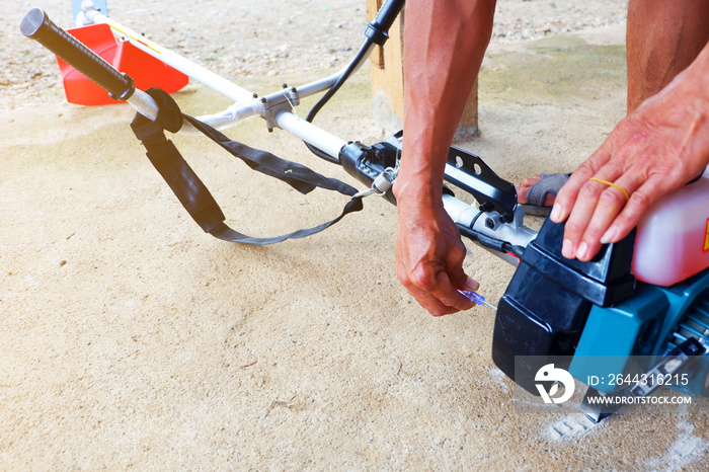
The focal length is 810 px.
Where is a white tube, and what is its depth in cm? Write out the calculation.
Pixel: (175, 60)
Endpoints: (86, 13), (248, 98)
Size in the image = √((248 - 86)² + (98 - 13)²) = 183 px
Real size ≈ 35.5 cm
Distance from the camera = focal length × real size / size in the image = 810 × 35.5 / 183 = 157.1 cm
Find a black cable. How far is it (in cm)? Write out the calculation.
Pixel: (331, 94)
Endpoints: (312, 152), (368, 37)
Size in the image = √((368 - 312)² + (152 - 37)²) = 128 px
Real size ≈ 22.7 cm
Distance from the camera = focal length × real size / size in the image = 810 × 22.7 / 128 = 143.6 cm
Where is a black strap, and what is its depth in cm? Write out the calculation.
Pixel: (244, 152)
Endpoints: (131, 126), (339, 219)
Size in the image = √((339 - 131)² + (219 - 126)²) = 228 px
Real size ≈ 37.5 cm
Distance from the camera = focal length × real size / size in the image = 810 × 37.5 / 228 = 133.2 cm
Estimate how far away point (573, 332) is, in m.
0.929
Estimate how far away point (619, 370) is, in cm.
92.6
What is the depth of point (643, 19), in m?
1.247
